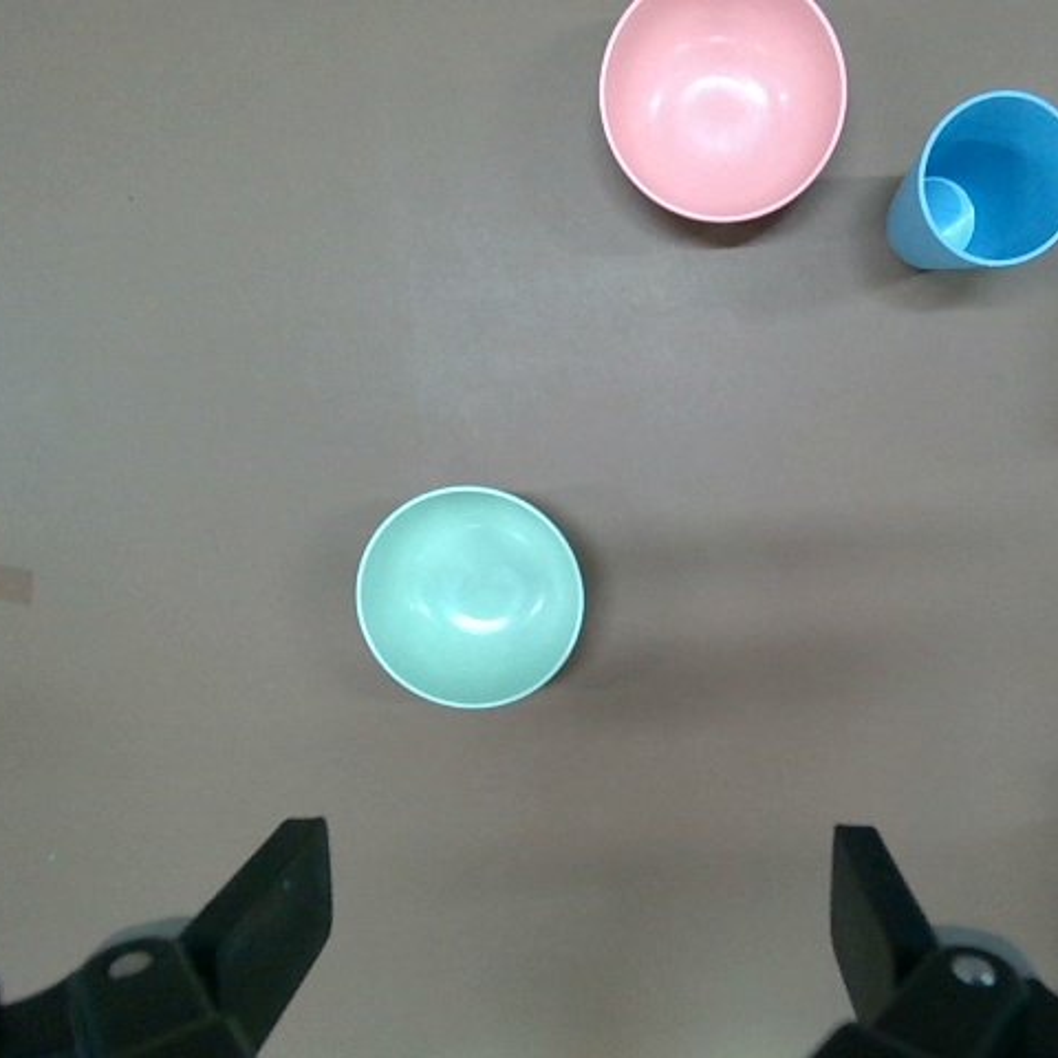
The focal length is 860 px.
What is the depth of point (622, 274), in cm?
52.8
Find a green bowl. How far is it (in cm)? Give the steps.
Location: (470, 594)
Edge pixels: (358, 598), (583, 598)
Span in the image = 583 − 358 = 225 px
Actual span ≈ 13.4 cm
Distance from the camera = focal length × actual span ÷ span in the image = 860 × 13.4 ÷ 225 = 51.2 cm
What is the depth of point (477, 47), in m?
0.508
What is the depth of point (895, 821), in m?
0.581
